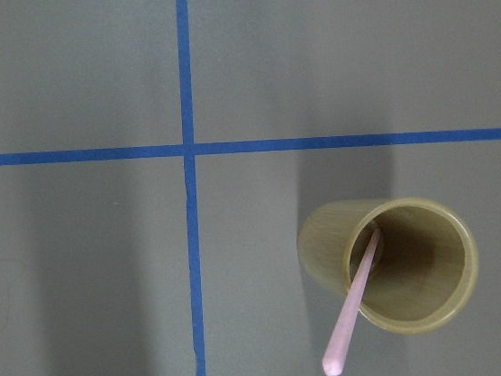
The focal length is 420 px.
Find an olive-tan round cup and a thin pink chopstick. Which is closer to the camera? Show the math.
Olive-tan round cup: at (422, 281), depth: about 29.3 cm
Thin pink chopstick: at (335, 353), depth: about 17.5 cm
Compare the depths: 17.5 < 29.3
Closer to the camera: thin pink chopstick
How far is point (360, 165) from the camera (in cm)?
37.5
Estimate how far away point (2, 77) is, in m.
0.36
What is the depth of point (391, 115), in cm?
37.3
